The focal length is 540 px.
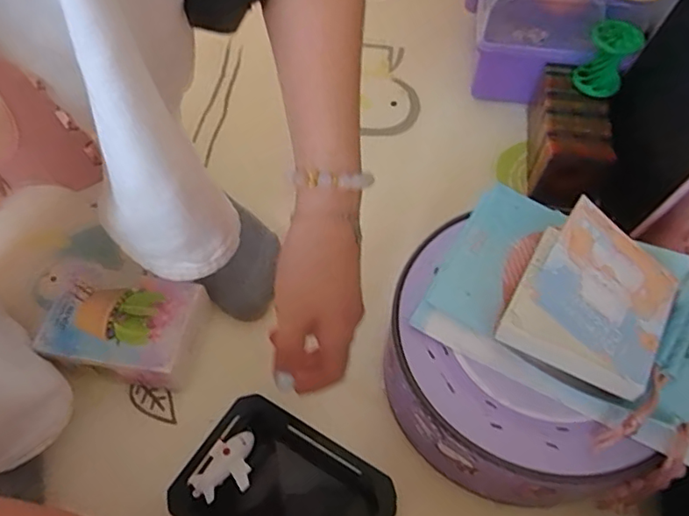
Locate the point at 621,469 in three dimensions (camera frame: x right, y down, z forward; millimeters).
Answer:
(164, 126, 316)

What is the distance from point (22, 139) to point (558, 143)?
1.579 ft

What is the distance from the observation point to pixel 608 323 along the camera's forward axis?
0.311 m

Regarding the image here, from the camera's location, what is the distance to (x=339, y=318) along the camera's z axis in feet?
1.126

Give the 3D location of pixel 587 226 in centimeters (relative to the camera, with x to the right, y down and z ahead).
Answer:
(14.5, -1.8, 32.9)

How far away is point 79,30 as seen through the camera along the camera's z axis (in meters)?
0.211

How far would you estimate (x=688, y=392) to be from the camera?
31.1 centimetres

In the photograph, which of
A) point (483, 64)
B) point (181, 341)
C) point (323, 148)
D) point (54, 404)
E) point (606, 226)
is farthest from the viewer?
point (483, 64)

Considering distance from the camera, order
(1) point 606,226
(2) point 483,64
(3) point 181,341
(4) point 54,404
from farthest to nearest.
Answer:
(2) point 483,64
(3) point 181,341
(4) point 54,404
(1) point 606,226

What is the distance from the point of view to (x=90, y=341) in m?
0.401

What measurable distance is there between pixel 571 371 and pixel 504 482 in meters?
0.082

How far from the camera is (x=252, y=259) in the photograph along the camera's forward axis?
471 millimetres

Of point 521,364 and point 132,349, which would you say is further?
point 132,349

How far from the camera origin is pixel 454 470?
1.203ft

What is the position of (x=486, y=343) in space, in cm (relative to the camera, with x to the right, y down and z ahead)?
(9.3, 5.7, 35.5)

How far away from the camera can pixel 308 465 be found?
394mm

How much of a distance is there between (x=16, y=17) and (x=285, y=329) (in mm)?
205

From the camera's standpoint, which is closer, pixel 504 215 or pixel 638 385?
pixel 638 385

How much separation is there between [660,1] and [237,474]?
0.541 meters

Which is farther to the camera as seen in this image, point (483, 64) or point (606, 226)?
point (483, 64)

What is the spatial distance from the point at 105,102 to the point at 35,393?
22.0 cm

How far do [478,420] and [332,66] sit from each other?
0.728ft

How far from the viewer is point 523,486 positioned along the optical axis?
328mm
